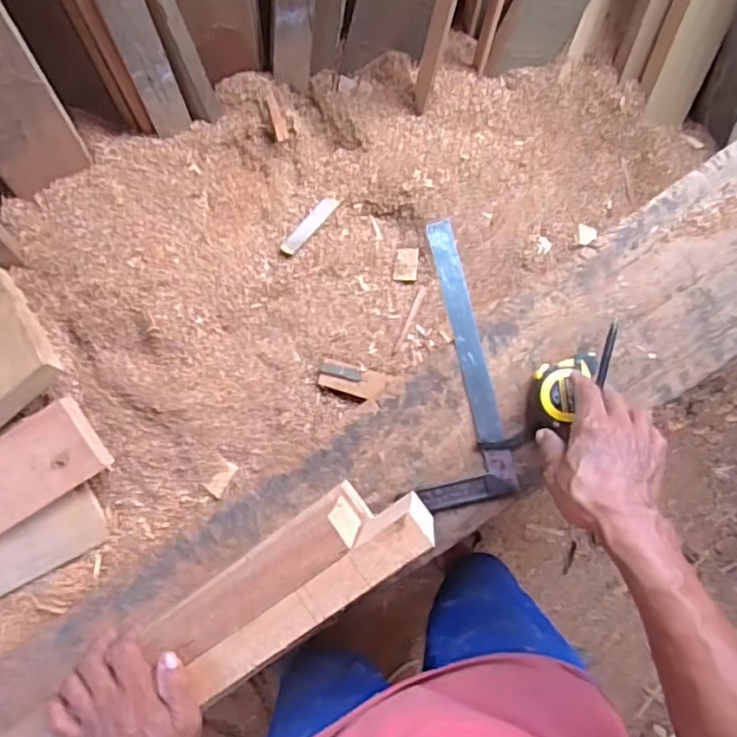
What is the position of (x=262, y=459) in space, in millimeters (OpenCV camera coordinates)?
(-144, 123, 832)

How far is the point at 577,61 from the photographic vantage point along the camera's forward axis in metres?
0.992

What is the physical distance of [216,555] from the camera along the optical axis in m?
0.717

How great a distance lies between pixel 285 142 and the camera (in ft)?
3.040

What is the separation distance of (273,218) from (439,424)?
0.414 m

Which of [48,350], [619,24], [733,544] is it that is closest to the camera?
[48,350]

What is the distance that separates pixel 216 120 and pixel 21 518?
621 millimetres

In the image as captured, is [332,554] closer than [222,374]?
Yes

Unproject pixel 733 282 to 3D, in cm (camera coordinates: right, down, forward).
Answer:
(38.0, -9.0, 63.9)

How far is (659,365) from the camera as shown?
0.652 m

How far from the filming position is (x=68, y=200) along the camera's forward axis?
83.4cm

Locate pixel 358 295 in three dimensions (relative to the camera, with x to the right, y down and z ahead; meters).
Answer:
(-0.015, -0.107, 0.898)

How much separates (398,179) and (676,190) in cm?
38.9

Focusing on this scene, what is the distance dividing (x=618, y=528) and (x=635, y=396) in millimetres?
215

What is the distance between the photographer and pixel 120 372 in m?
0.853

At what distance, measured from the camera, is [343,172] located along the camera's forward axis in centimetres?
90.7

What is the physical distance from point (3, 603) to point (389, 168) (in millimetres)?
824

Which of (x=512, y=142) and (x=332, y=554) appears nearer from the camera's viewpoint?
(x=332, y=554)

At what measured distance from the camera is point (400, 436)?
68.3 centimetres

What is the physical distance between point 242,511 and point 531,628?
35.2 cm

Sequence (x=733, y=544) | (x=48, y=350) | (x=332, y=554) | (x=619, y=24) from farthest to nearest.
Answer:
(x=733, y=544), (x=619, y=24), (x=48, y=350), (x=332, y=554)

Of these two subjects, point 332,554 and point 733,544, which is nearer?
point 332,554

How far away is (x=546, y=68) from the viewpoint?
38.93 inches
